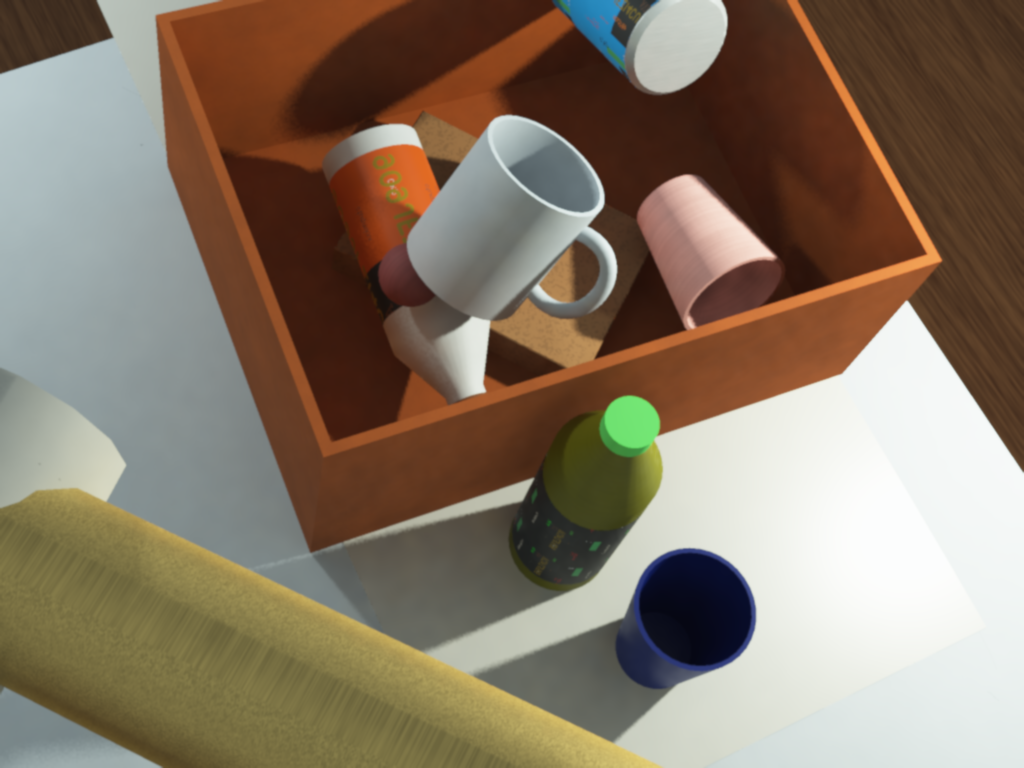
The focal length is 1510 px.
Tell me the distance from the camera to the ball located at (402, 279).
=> Approximately 91.5 centimeters.
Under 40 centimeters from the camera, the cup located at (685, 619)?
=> No.
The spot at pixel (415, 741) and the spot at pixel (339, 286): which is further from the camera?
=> The spot at pixel (339, 286).
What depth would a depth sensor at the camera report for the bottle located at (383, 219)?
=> Approximately 96.4 centimeters.
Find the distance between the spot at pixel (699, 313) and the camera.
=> Approximately 103.2 centimeters.
